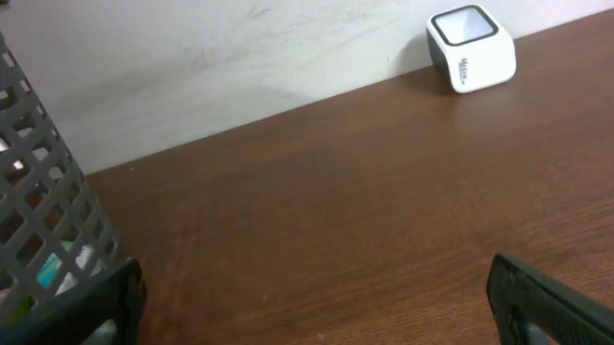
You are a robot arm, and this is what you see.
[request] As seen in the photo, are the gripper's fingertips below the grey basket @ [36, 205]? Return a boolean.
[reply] true
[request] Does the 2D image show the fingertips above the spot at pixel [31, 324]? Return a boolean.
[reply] true
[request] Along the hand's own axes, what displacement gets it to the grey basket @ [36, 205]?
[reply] 224 mm to the left, 87 mm down, 157 mm forward
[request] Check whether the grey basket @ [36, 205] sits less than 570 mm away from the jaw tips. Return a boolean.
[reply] true
